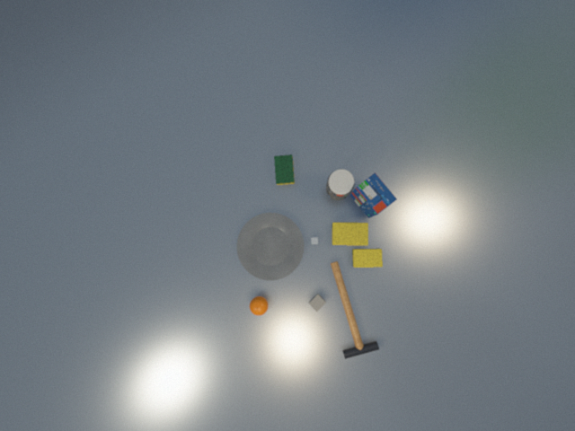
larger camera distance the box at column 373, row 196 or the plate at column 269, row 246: the plate
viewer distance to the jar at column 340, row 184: 0.971 m
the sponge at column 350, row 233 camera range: 1.055 m
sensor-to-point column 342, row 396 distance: 1.050 m
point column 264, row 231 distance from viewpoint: 1.105 m
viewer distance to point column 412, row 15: 1.127 m
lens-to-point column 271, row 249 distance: 1.099 m
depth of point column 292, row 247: 1.091 m
